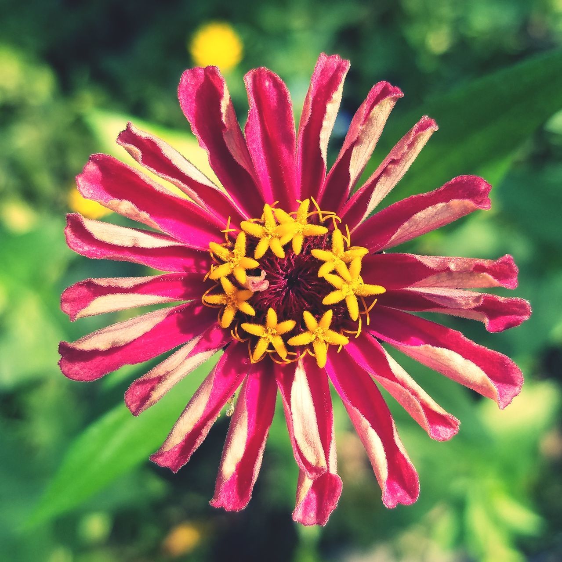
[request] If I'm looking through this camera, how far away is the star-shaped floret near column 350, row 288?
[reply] 12.0 centimeters
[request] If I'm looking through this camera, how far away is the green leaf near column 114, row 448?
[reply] 12.9 centimeters
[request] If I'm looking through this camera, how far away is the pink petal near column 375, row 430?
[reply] 11.5 centimeters
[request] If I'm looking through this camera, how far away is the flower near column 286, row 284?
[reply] 12.7 centimeters
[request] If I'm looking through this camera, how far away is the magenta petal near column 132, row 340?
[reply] 11.8 centimeters
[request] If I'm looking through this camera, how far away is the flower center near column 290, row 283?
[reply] 12.7 centimeters
